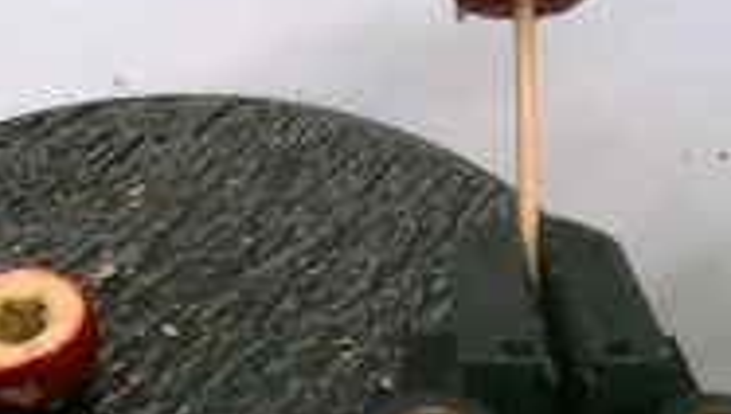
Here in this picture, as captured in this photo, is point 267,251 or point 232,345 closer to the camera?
point 232,345

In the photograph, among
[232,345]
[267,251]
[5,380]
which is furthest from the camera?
[267,251]

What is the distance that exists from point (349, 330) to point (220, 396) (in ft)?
0.115

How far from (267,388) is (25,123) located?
0.326 feet

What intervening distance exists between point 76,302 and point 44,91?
0.115 m

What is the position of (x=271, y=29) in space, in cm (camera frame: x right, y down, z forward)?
(-3.3, -6.5, 31.7)

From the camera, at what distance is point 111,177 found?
23.0 centimetres

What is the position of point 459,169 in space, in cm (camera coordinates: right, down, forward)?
(2.7, -1.0, 23.8)

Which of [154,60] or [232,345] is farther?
[154,60]

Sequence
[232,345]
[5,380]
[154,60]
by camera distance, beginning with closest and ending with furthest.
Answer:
[5,380], [232,345], [154,60]

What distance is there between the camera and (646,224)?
10.44 inches

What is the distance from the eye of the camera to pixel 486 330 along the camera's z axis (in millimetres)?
81

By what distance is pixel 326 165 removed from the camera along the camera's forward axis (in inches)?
9.44

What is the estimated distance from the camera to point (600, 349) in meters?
0.077

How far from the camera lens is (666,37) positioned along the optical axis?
1.156 feet

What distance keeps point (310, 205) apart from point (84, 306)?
69 millimetres

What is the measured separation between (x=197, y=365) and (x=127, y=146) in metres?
0.069

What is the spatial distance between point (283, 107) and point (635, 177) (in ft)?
0.395

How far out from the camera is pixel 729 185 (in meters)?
0.284

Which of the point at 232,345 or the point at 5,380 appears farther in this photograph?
the point at 232,345

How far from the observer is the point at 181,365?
0.648 ft

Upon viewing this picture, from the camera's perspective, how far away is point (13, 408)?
7.04 inches

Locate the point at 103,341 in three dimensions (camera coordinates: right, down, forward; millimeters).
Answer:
(-60, 31, 200)
